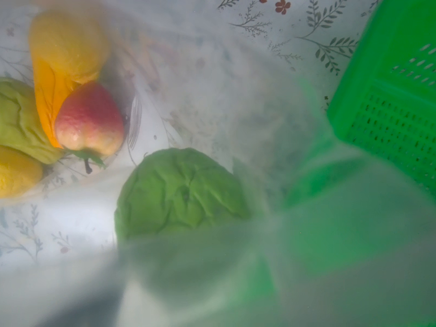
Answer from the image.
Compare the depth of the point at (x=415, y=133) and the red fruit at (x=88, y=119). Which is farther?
The point at (x=415, y=133) is more distant.
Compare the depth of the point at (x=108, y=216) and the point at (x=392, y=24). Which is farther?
The point at (x=108, y=216) is more distant.
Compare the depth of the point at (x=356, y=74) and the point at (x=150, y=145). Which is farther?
The point at (x=150, y=145) is more distant.
